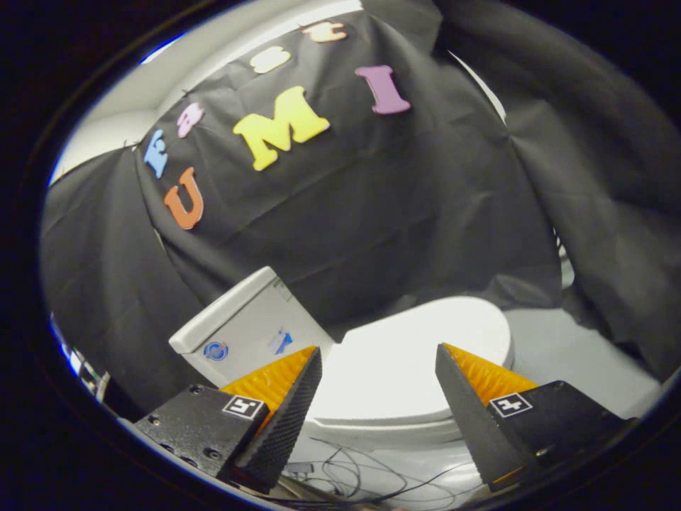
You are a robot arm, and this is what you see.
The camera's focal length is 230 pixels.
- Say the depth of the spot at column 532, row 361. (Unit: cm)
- Approx. 50.1 cm.
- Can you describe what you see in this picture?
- Your two gripper fingers with orange inner surfaces are in front of a white toilet, with colourful letters on a black cloth backdrop behind it and cables on the floor.
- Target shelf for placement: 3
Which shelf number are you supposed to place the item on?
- The item should go on shelf 3.
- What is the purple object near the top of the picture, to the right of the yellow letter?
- A purple letter I
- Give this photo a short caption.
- Gripper facing a white toilet
